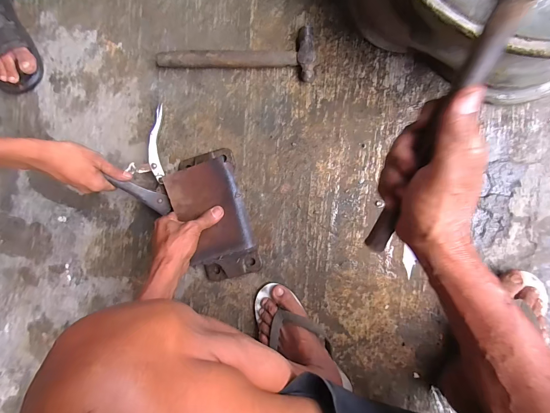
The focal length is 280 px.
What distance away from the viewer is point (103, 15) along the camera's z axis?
569 millimetres

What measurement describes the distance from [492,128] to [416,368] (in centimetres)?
44.1

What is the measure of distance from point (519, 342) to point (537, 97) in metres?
0.429

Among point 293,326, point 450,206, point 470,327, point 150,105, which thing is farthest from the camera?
point 150,105

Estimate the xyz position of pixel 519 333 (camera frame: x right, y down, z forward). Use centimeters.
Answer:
(19.1, 9.9, 22.2)

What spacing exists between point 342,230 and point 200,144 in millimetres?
315

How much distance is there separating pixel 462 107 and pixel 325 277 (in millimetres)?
382

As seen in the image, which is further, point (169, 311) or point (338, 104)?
point (338, 104)

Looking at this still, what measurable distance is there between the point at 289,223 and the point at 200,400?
35.7 cm

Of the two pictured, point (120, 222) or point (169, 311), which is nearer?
point (169, 311)

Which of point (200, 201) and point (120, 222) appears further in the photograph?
point (120, 222)

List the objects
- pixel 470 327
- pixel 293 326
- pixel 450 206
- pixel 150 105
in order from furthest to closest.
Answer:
1. pixel 150 105
2. pixel 293 326
3. pixel 470 327
4. pixel 450 206

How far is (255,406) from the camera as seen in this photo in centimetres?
23.4

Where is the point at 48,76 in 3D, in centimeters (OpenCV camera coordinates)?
(-47.2, -27.1, 59.2)

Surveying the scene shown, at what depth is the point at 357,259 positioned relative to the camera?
20.33 inches

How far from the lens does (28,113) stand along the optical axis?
60.5 cm

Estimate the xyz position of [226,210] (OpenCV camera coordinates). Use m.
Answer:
(-0.084, 0.007, 0.497)

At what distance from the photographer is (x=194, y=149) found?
0.552m

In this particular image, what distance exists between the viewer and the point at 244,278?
0.549 meters

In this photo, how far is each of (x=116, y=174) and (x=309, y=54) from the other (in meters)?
0.394

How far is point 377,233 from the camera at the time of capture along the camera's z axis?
0.289 meters

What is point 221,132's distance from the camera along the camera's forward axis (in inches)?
21.38

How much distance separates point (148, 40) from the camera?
1.822 ft
